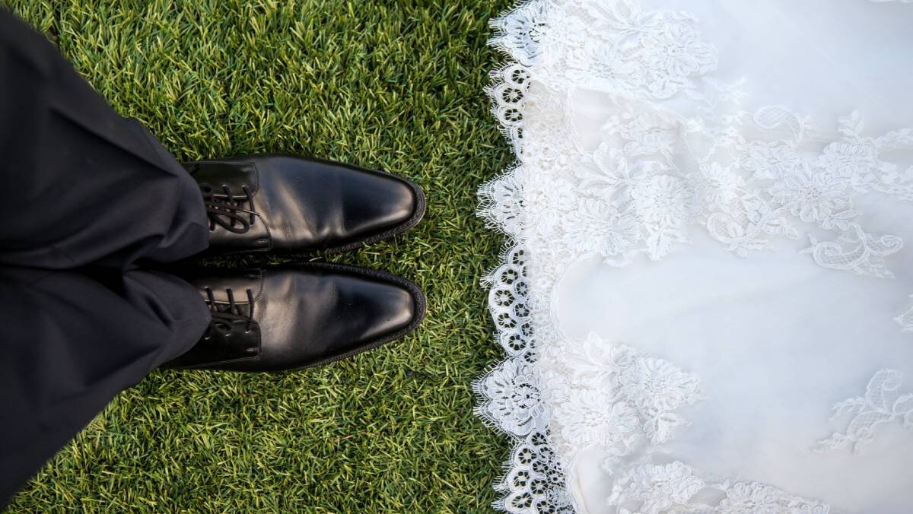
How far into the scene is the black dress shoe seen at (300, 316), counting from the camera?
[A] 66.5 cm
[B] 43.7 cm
[A]

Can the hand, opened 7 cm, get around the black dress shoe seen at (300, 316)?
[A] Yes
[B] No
[B]

